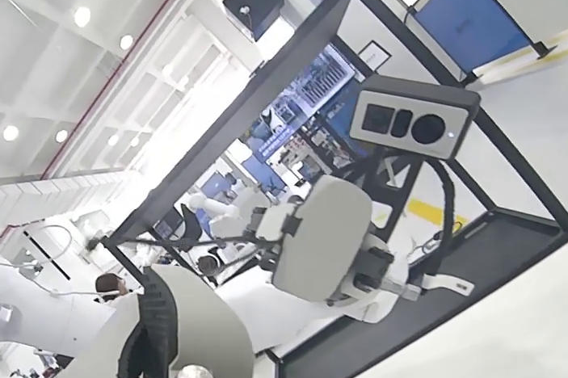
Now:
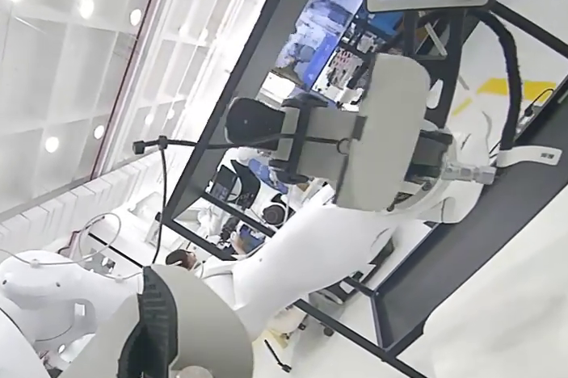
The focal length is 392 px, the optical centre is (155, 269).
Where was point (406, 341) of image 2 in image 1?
out of view
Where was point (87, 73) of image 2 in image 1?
[64, 77]
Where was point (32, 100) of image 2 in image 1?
[0, 84]
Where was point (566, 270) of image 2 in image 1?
out of view
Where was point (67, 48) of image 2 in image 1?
[51, 47]
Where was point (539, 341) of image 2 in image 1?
out of view
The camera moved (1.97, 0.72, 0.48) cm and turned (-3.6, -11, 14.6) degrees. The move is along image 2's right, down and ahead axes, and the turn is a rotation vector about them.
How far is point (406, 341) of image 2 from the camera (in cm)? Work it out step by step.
Match in image 1: out of view, so can't triangulate
Depth by eye ≈ 84.6 cm
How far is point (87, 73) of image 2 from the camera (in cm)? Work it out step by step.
Match in image 1: (64, 77)
Lens distortion: small
Corrected for the turn = (64, 77) rotated by (3.6, 11, -14.6) degrees = (91, 73)
Parallax in x = 91 - 87 = 4 px, too small to triangulate
Depth by eye ≈ 432.0 cm
